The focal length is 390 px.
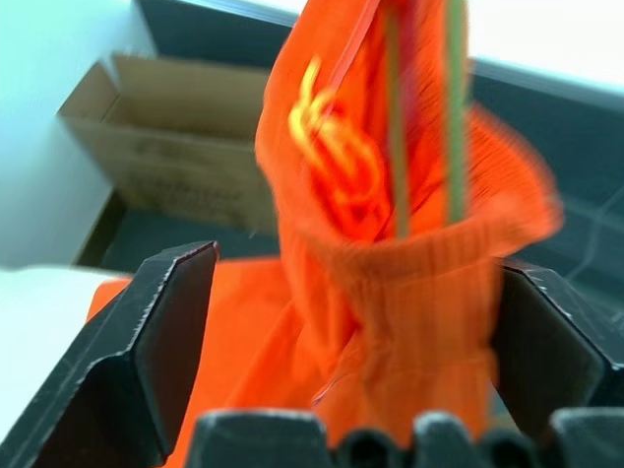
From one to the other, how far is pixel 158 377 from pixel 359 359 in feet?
0.144

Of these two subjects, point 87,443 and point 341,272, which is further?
point 341,272

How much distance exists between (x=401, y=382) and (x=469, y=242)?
0.110 feet

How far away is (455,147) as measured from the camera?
8.0 centimetres

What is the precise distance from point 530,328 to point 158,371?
0.228ft

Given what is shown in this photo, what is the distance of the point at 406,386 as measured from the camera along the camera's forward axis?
0.083 metres

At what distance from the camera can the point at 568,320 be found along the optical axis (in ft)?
0.222

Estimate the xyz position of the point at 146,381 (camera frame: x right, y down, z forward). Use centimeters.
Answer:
(-2.7, 2.4, 6.2)

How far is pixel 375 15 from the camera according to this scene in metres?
0.109

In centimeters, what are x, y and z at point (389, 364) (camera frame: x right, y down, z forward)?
(1.7, 2.8, 8.4)

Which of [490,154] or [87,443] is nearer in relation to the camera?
[87,443]

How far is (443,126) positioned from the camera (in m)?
0.082

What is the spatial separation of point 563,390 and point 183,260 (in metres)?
0.076

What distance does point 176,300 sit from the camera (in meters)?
0.073

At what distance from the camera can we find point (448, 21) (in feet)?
0.269

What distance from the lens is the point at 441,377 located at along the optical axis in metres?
0.083
